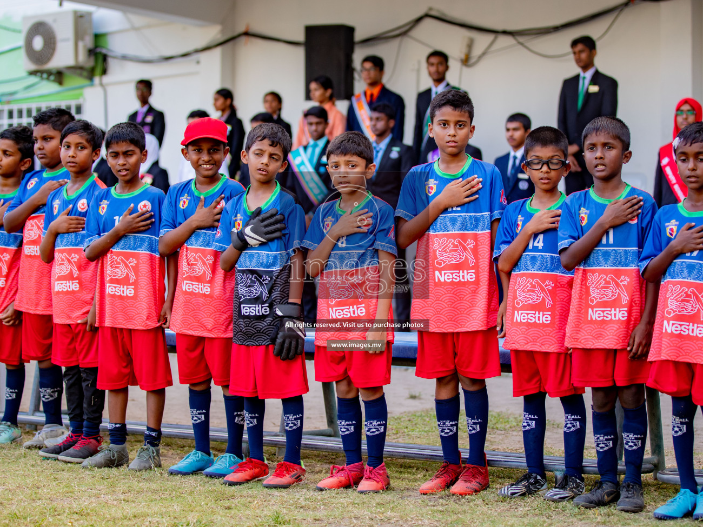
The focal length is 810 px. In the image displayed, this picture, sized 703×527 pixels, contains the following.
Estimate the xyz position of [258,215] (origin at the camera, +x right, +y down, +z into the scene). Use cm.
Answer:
(-43, -22, 375)

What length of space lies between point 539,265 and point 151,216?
1.95m

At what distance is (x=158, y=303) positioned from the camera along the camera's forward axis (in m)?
4.10

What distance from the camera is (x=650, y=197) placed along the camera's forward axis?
11.2 feet

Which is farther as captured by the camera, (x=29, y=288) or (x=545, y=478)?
(x=29, y=288)

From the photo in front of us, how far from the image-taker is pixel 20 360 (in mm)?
4754

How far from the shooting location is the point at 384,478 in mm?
3635

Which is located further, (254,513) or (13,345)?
(13,345)

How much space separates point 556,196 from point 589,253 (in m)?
0.37

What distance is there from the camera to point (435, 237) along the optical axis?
12.0 feet

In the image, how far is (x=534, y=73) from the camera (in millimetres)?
8425

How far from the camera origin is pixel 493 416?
539 cm

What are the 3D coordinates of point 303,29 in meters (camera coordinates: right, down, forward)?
(-0.59, -2.85, 9.85)

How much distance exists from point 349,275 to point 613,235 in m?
1.15

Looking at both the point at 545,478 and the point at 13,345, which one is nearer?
the point at 545,478

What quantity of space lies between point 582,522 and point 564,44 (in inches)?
244

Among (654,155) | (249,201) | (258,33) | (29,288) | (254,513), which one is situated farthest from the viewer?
(258,33)

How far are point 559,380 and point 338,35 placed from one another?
6501 millimetres

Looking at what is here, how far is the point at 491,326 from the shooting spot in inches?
141

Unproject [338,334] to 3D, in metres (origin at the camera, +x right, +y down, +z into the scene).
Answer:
(-0.06, 0.32, 3.61)

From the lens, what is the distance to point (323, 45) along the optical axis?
9.18 metres

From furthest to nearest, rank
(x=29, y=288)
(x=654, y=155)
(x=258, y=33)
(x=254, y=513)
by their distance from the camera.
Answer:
(x=258, y=33) → (x=654, y=155) → (x=29, y=288) → (x=254, y=513)

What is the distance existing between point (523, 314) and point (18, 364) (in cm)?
300
